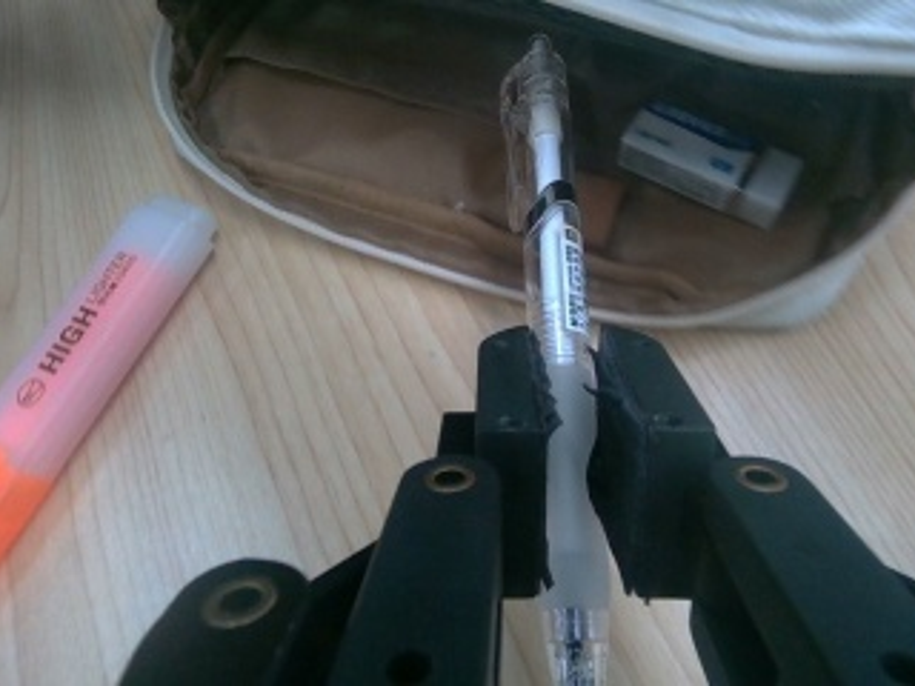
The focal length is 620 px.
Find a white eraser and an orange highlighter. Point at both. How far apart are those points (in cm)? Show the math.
White eraser: pixel (707, 161), depth ≈ 15.4 cm
Orange highlighter: pixel (52, 410), depth ≈ 15.4 cm
Difference across the image ≈ 17.5 cm
Depth difference = 15.4 − 15.4 = 0.0 cm
Distance = √(difference across the image² + depth difference²) = √(17.5² + 0.0²) = 17.5 cm
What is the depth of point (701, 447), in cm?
7.2
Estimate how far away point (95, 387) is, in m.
0.16
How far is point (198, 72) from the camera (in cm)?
20.3
